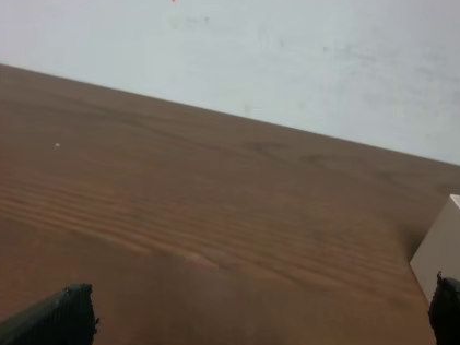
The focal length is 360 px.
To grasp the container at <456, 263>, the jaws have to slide right.
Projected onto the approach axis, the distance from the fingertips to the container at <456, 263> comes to 6.3 inches.
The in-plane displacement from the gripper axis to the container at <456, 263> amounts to 6.6 inches to the right and 4.9 inches down.
